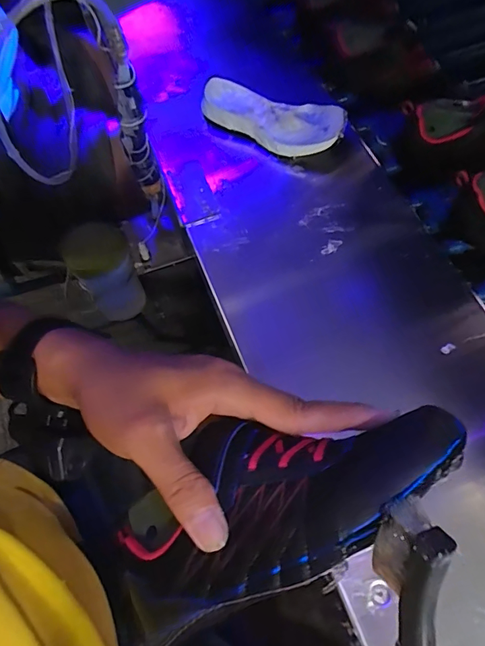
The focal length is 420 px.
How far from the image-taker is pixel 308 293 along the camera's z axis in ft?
1.588

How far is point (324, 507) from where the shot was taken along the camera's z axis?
0.188 meters

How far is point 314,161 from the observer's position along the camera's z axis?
0.502 metres

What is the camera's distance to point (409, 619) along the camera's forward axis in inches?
6.48

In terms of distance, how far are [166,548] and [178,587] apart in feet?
0.064

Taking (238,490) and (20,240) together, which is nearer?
(238,490)

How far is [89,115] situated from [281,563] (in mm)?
658

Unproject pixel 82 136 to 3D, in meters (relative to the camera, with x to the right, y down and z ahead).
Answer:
(-0.241, -0.282, 0.640)

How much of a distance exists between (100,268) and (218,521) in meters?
0.370

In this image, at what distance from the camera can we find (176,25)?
0.629m

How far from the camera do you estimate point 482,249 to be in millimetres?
457

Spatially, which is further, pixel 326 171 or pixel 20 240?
pixel 20 240

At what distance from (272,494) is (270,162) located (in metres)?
0.406

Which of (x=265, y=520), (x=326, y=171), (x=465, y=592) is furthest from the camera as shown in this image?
(x=326, y=171)

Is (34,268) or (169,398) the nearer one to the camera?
(169,398)

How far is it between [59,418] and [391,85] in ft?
1.795

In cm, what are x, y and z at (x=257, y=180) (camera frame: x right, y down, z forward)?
(1.8, -16.5, 49.2)

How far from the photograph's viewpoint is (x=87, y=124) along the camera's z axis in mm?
641

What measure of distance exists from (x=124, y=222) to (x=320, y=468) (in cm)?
43.8

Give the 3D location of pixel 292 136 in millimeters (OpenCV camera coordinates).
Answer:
(59, -222, 504)

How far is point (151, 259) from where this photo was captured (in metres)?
0.516

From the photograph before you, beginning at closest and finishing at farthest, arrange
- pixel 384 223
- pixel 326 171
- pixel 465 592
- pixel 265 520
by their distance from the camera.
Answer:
pixel 265 520, pixel 465 592, pixel 384 223, pixel 326 171

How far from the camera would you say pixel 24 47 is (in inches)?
27.05
